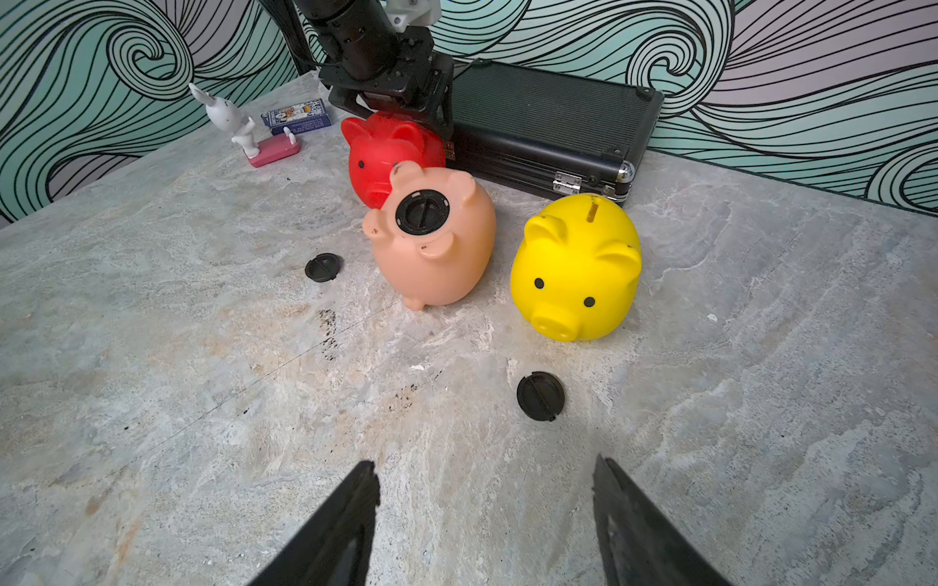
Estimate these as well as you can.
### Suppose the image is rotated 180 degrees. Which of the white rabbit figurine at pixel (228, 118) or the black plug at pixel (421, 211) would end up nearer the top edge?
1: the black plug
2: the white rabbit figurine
1

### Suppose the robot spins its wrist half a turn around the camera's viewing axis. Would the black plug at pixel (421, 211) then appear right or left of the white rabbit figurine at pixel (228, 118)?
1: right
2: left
2

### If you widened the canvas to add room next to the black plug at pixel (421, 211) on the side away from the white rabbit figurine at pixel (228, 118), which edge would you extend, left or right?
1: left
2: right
2

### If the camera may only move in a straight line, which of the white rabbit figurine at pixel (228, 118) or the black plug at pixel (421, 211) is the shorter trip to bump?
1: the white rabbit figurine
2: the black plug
2

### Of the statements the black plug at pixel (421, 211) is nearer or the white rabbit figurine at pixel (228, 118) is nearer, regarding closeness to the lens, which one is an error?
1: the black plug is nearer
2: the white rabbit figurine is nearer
2

